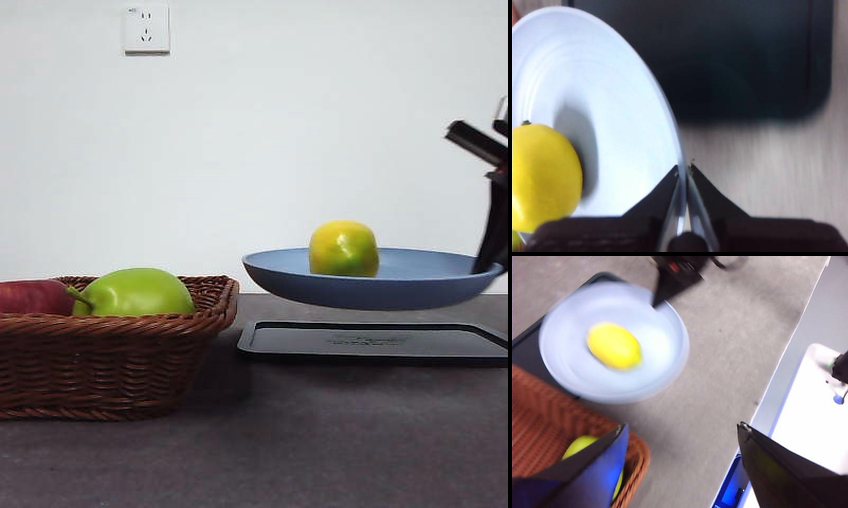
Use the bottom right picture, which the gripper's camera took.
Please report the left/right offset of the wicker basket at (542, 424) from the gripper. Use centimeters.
20.6 left

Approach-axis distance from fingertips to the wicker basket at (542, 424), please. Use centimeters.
19.2

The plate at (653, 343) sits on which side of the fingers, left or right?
left

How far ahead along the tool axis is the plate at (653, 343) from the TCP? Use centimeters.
28.5

